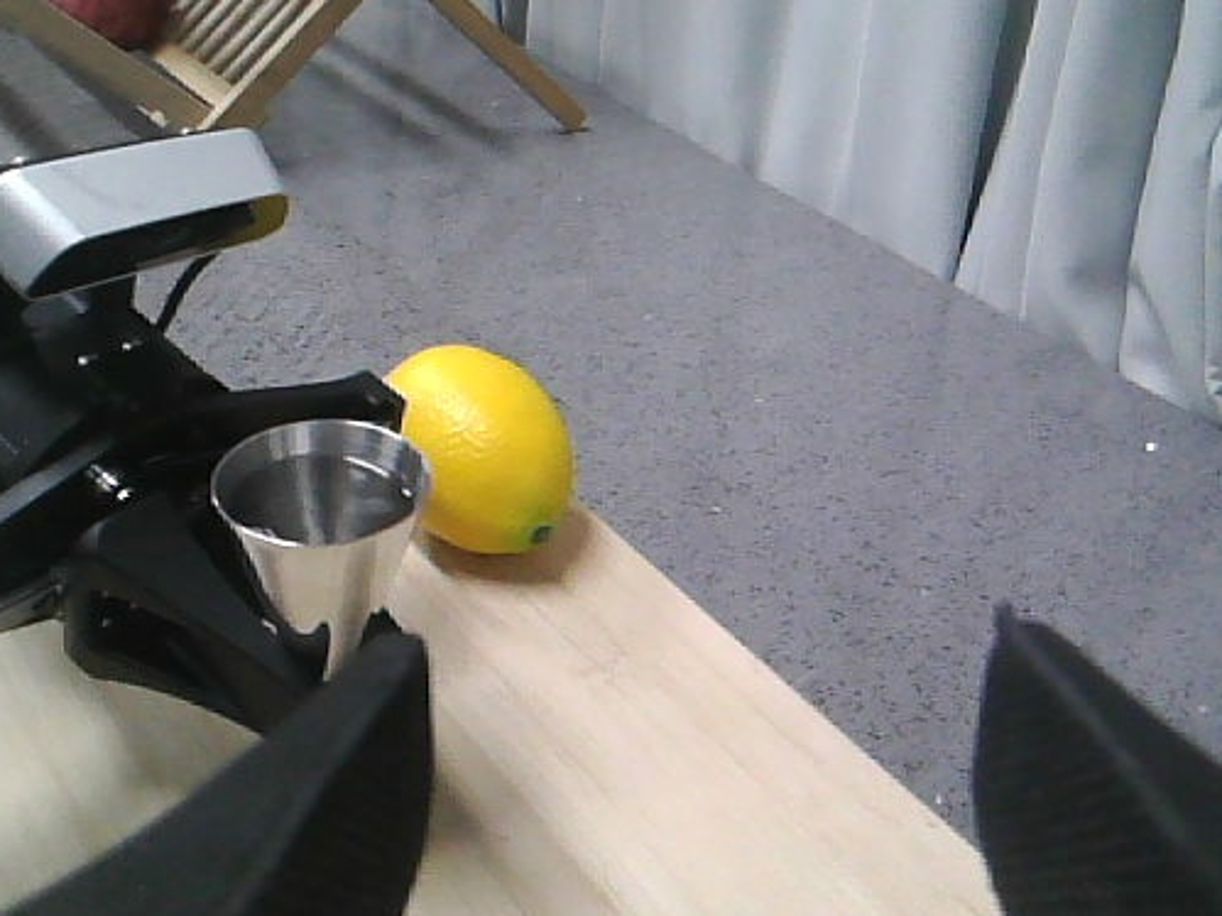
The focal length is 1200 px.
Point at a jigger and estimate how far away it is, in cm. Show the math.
Position in the image: (319, 498)
Opposite edges: (257, 580), (421, 456)
Apparent size = sqrt((421 - 257)**2 + (580 - 456)**2) = 206 px
Real size ~ 4.5 cm
Distance from the camera = focal length * real size / apparent size = 1200 * 4.5 / 206 = 26.2 cm
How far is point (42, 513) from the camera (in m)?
0.285
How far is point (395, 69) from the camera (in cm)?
96.2
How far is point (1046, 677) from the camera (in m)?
0.100
